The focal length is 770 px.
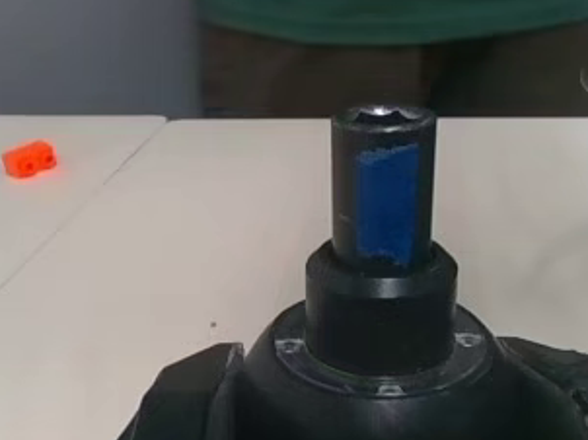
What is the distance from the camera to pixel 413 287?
0.252 ft

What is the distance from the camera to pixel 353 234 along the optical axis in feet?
0.254

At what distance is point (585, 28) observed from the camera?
70.5 cm

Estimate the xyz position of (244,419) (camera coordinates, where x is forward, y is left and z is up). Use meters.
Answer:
(0.082, 0.005, -0.022)

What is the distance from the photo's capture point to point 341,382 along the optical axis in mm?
77

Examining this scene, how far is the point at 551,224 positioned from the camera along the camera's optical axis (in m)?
0.439

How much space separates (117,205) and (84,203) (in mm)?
25

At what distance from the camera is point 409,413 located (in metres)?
0.074

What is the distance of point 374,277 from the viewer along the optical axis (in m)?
0.077

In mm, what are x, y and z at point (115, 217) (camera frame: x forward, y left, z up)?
(487, 111, 1)

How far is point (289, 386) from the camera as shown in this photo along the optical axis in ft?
0.260

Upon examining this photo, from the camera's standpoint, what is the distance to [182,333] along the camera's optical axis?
0.366 m

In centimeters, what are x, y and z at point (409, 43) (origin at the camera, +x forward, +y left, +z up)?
(69.8, -10.3, 15.5)
